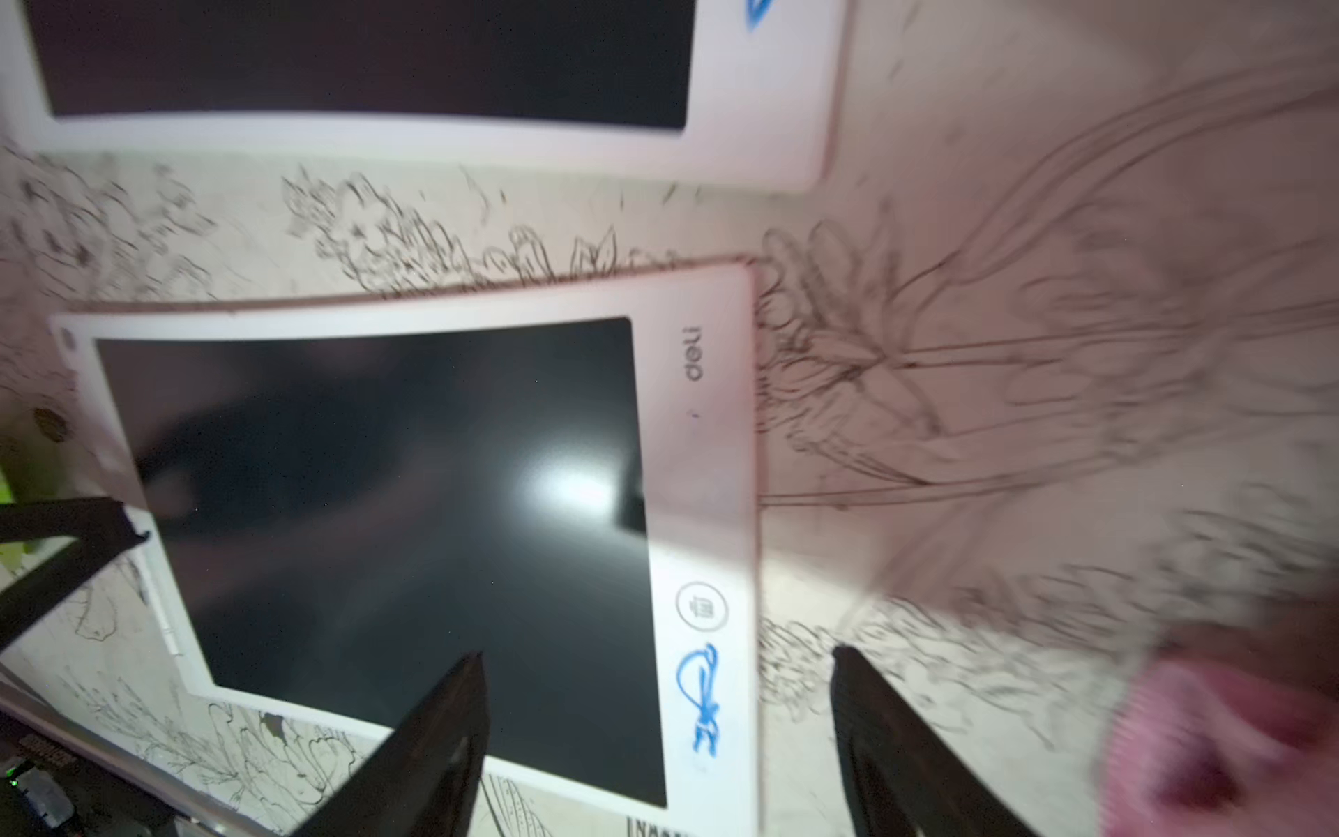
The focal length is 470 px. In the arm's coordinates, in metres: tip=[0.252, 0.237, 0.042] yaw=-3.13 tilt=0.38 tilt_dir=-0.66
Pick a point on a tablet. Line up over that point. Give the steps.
Tablet: pixel (425, 480)
Where the gripper would land: (699, 583)
Offset right in the image ≈ -0.087 m
Offset up in the image ≈ 0.018 m
Image right, in the arm's axes = (cos(yaw), sin(yaw)) = (cos(-3.13), sin(-3.13)) = (-1.000, -0.012)
Image up, in the arm's axes = (-sin(yaw), cos(yaw)) = (0.012, -1.000)
Move = offset right × image right + offset up × image up = -0.087 × (-1.000, -0.012) + 0.018 × (0.012, -1.000) = (0.087, -0.017) m
New position = tip + move = (0.252, 0.237) + (0.087, -0.017) = (0.339, 0.220) m
Distance to move = √(0.087² + (-0.017)²) = 0.089 m
Lined up already (within 0.02 m)? 0.089 ≥ 0.02, so no
